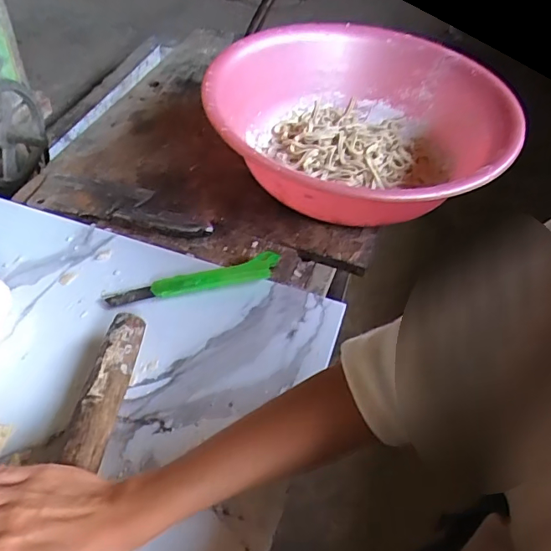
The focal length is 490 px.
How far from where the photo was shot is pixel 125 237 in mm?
597

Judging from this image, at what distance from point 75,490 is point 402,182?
55.7 centimetres

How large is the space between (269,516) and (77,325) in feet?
0.886

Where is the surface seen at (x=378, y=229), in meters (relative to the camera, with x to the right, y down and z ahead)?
(0.134, -0.061, 0.637)

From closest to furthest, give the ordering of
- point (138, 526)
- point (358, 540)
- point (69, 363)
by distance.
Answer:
point (138, 526) < point (69, 363) < point (358, 540)

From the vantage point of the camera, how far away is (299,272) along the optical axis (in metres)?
0.607

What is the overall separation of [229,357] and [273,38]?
1.710 feet

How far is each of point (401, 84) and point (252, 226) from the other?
372 mm

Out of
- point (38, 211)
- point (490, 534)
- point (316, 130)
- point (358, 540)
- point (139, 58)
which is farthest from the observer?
point (139, 58)

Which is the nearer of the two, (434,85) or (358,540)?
(434,85)

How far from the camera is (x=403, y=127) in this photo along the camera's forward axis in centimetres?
79.8

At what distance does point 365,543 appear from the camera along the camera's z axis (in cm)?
123.9

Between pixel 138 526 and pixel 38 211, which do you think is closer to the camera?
pixel 138 526

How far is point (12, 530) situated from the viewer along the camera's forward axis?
0.326m

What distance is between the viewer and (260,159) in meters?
0.529

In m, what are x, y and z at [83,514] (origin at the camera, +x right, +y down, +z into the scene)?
(-0.135, 0.167, 0.341)

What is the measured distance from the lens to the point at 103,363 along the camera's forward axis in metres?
0.439

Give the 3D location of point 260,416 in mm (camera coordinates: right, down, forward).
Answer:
(-11, 110, 378)

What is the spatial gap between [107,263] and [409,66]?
557mm

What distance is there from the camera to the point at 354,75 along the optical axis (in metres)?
0.809

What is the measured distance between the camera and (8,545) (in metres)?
0.318

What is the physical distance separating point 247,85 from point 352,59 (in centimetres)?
20.3

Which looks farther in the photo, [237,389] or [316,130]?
[316,130]
